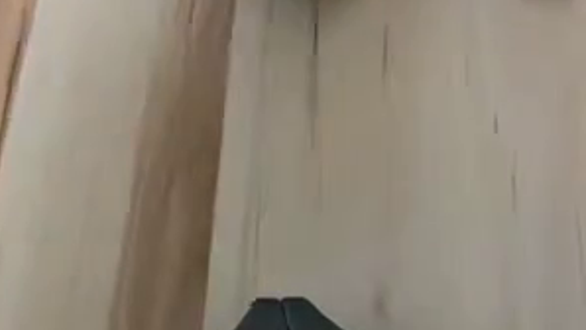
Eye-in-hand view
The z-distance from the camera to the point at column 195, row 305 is 125 millimeters.
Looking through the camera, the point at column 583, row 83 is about 146 millimeters away.
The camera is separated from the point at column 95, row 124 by 144 millimeters.
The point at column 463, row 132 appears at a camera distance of 141 millimeters.
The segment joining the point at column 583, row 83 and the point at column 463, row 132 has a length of 29 millimeters.
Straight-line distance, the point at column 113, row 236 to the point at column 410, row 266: 62 millimeters.
